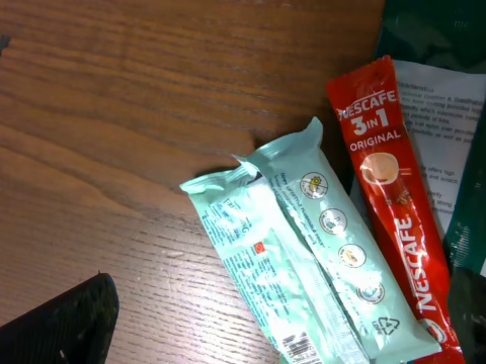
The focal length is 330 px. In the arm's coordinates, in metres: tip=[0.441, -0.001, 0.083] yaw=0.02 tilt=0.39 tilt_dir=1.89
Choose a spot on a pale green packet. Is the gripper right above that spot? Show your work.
Pale green packet: at (269, 261)
Where the gripper would land: (293, 244)
Gap right in the image ≈ -0.012 m
Gap up in the image ≈ -0.010 m
Image right, in the arm's axes = (cos(yaw), sin(yaw)) = (cos(0.02), sin(0.02)) = (1.000, 0.020)
Image up, in the arm's axes = (-sin(yaw), cos(yaw)) = (-0.020, 1.000)
Move = gap right × image right + gap up × image up = -0.012 × (1.000, 0.020) + (-0.010) × (-0.020, 1.000) = (-0.012, -0.010) m
Target = tip + move = (0.441, -0.001) + (-0.012, -0.010) = (0.429, -0.011) m
Length of the move = √((-0.012)² + (-0.010)²) = 0.016 m
Lined up (within 0.02 m)? 0.016 < 0.02, so yes
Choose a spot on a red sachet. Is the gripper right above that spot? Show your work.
Red sachet: at (363, 95)
Where the gripper would land: (293, 244)
Gap right in the image ≈ 0.033 m
Gap up in the image ≈ 0.072 m
Image right, in the arm's axes = (cos(yaw), sin(yaw)) = (cos(0.02), sin(0.02)) = (1.000, 0.020)
Image up, in the arm's axes = (-sin(yaw), cos(yaw)) = (-0.020, 1.000)
Move = gap right × image right + gap up × image up = 0.033 × (1.000, 0.020) + 0.072 × (-0.020, 1.000) = (0.032, 0.073) m
Target = tip + move = (0.441, -0.001) + (0.032, 0.073) = (0.473, 0.072) m
Length of the move = √(0.032² + 0.073²) = 0.080 m
Lined up (within 0.02 m)? 0.080 ≥ 0.02, so no
